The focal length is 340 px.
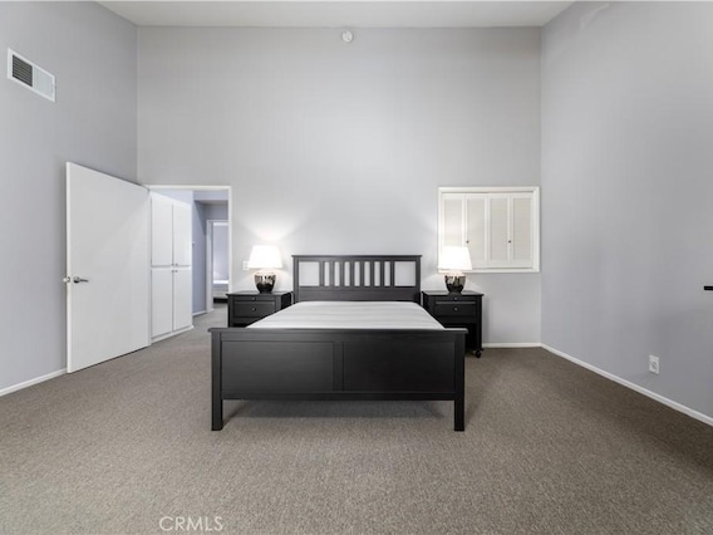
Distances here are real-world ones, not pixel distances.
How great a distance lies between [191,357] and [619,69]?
5258 mm

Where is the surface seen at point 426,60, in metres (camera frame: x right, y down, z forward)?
(0.90, -2.64, 4.32)

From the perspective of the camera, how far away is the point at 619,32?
9.84 ft

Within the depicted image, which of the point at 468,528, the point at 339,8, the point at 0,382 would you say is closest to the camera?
the point at 468,528

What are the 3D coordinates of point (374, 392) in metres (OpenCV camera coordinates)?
(0.12, 0.82, 2.25)

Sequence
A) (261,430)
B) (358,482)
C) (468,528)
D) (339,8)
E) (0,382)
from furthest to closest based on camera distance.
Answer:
(339,8)
(0,382)
(261,430)
(358,482)
(468,528)

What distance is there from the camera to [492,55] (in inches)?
168

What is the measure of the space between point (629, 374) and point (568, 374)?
495mm

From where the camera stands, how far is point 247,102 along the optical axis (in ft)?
14.6

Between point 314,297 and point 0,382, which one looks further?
point 314,297

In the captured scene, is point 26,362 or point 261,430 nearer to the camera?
point 261,430

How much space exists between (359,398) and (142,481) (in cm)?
122

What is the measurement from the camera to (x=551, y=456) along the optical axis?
189 centimetres

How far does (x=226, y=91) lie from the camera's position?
446cm

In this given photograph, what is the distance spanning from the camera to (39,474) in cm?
186

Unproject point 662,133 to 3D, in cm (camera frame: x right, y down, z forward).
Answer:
(239, -105, 257)

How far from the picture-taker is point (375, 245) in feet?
14.4

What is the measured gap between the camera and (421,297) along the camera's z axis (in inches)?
167

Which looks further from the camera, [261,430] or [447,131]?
[447,131]

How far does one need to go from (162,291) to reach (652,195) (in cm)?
570

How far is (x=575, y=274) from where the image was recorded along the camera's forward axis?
3.64 m

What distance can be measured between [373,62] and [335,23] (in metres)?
0.64

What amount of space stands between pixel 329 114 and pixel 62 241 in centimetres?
319
